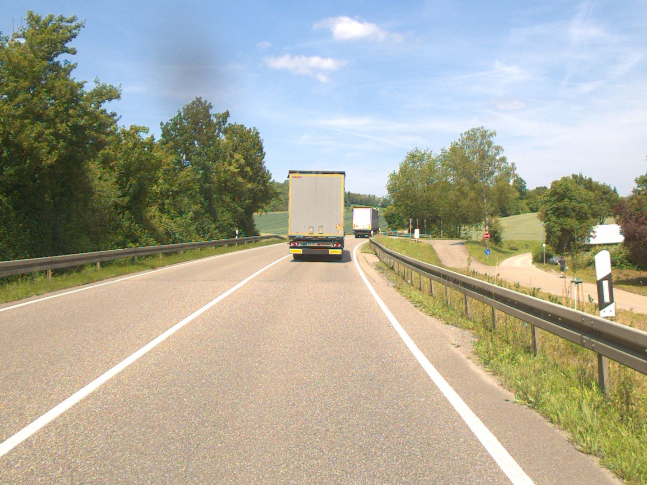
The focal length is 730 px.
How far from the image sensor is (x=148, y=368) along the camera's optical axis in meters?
8.08

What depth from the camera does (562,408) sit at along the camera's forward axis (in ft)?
19.5

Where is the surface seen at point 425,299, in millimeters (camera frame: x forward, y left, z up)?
(15566, -2183, -1158)

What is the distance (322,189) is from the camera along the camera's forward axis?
105 feet

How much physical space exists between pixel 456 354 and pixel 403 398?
2577 millimetres

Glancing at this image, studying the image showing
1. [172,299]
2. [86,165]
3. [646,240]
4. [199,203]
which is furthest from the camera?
[199,203]

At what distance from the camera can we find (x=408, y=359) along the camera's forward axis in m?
8.72

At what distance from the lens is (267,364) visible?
830cm

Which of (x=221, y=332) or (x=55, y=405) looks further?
(x=221, y=332)

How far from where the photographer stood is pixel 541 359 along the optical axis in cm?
738

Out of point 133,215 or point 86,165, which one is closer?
point 86,165

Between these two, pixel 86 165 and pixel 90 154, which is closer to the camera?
pixel 90 154

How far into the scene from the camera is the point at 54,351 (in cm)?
903

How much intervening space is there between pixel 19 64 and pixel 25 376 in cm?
1727

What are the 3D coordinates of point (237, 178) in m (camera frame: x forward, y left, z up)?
(64.12, 7.63, 5.44)

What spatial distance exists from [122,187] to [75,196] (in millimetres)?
6223

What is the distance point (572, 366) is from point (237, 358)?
149 inches

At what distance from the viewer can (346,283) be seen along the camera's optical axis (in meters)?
20.7

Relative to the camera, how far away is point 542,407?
624 centimetres

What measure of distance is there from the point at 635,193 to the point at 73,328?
170ft

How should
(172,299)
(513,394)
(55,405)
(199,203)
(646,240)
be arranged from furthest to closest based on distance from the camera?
(199,203)
(646,240)
(172,299)
(513,394)
(55,405)

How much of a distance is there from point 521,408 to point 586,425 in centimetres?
95

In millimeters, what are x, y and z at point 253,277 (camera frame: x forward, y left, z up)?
(22595, 2173, -1043)
